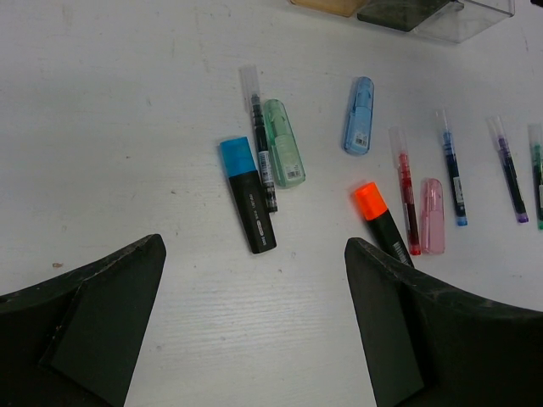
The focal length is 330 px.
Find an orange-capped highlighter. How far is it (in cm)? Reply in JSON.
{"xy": [370, 203], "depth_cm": 33.5}
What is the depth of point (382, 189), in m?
0.360
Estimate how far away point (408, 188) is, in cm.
36.5
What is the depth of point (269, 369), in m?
0.304
